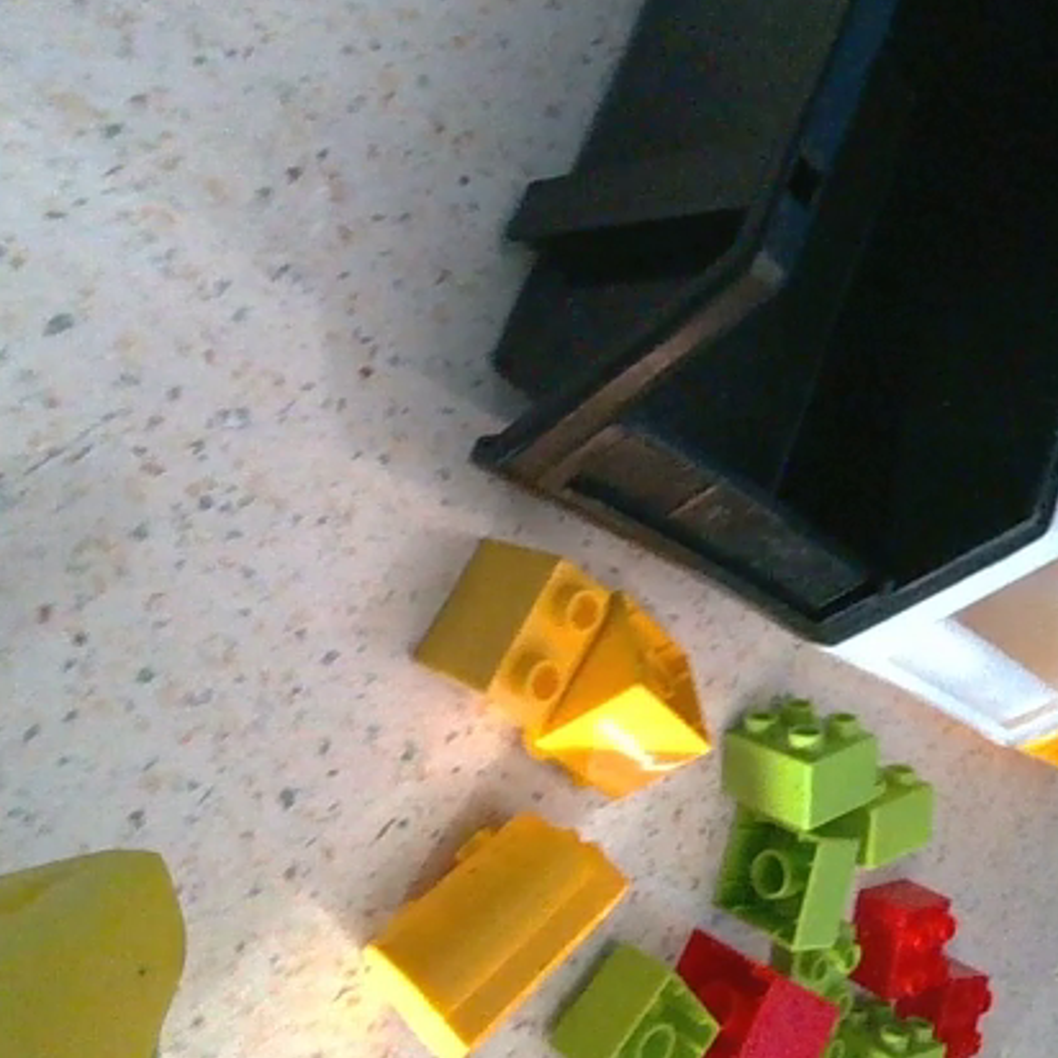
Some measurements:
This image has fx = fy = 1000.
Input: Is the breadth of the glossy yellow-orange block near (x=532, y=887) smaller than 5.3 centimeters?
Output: yep
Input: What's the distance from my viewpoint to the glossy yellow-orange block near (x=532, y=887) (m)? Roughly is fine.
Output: roughly 0.21 meters
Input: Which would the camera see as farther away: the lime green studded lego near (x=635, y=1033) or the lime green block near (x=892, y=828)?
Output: the lime green block
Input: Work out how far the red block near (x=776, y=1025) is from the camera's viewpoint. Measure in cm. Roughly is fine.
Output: roughly 27 centimeters
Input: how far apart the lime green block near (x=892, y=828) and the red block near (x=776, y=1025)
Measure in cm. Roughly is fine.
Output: roughly 6 centimeters
